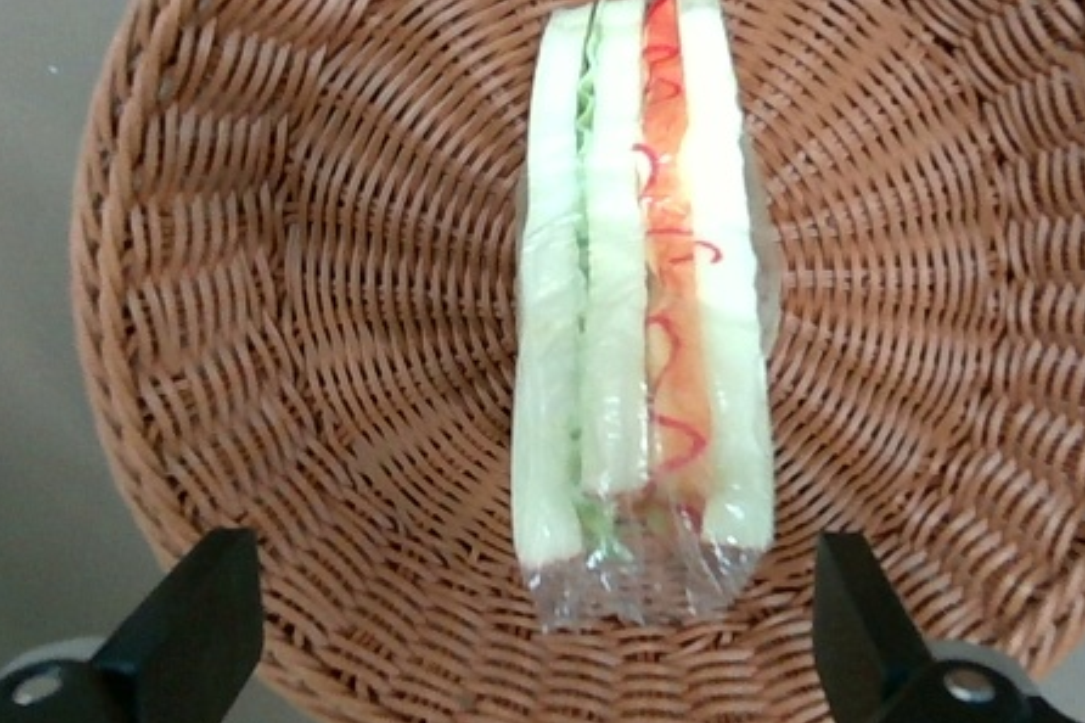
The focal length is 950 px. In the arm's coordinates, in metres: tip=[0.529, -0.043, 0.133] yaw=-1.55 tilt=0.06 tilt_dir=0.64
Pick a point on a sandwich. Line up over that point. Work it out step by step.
Sandwich: at (643, 303)
Going straight down, the gripper lands at: (551, 518)
Error right in the image ≈ 0.017 m
Error up in the image ≈ 0.038 m
Image right, in the arm's axes = (cos(yaw), sin(yaw)) = (cos(-1.55), sin(-1.55)) = (0.021, -1.000)
Image up, in the arm's axes = (-sin(yaw), cos(yaw)) = (1.000, 0.021)
Move = error right × image right + error up × image up = 0.017 × (0.021, -1.000) + 0.038 × (1.000, 0.021) = (0.038, -0.016) m
Goal = tip + move = (0.529, -0.043) + (0.038, -0.016) = (0.567, -0.059) m
Length of the move = √(0.038² + (-0.016)²) = 0.041 m
Lined up to begin with (within 0.02 m)? 0.041 ≥ 0.02, so no
